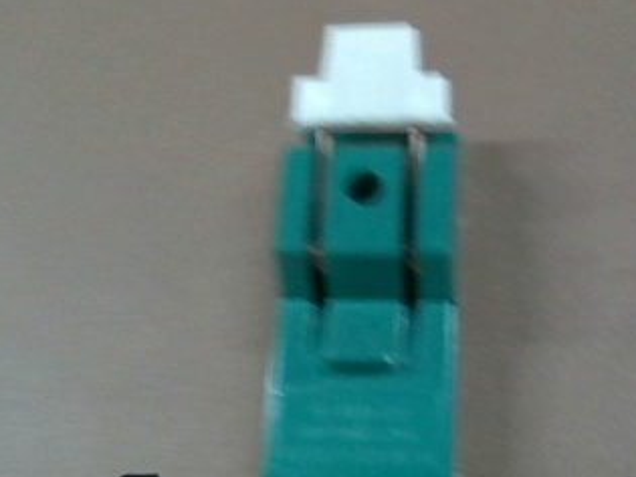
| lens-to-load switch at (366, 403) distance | 7 inches |
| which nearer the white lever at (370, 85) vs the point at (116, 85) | the white lever at (370, 85) |
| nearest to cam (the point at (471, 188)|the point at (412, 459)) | the point at (412, 459) |
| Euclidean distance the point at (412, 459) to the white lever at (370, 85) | 3 inches |
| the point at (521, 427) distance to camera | 8 inches |
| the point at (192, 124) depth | 10 inches |
